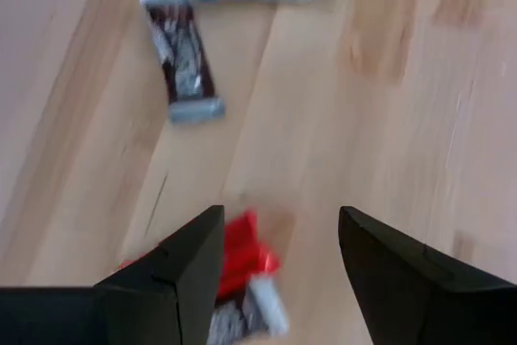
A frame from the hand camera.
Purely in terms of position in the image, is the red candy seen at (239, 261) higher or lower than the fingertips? Lower.
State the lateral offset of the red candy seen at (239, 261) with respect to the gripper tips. 2.0 cm left.
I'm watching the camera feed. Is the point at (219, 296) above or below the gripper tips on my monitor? Below.
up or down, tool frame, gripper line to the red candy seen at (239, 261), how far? 4.1 cm down.
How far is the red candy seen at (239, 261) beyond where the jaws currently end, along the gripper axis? 3.4 cm.
